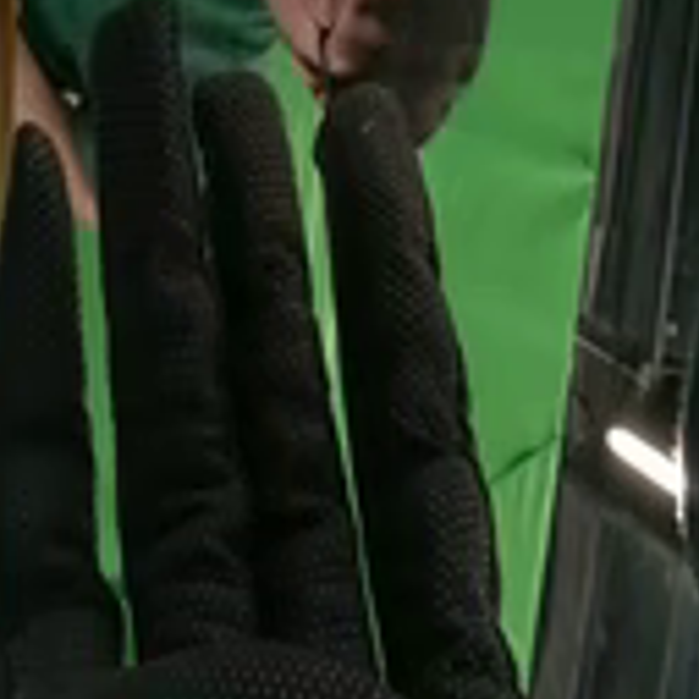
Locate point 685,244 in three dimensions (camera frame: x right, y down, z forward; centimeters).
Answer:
(133.9, -23.4, 275.2)

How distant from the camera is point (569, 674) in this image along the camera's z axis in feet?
8.64

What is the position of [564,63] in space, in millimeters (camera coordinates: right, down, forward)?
(467, -356, 1479)

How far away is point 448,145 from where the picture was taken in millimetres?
1471

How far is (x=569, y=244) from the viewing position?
61.36 inches

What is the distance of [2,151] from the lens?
43.1 centimetres

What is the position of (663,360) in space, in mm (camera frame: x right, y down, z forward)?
(1295, 31, 2826)

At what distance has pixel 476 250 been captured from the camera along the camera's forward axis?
1.52m

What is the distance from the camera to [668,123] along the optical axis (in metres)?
2.85

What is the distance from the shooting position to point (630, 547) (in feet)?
8.01

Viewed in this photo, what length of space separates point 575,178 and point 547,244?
103mm

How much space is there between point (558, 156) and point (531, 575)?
0.56 m

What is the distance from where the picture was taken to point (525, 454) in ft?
5.12

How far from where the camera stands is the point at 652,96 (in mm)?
2925
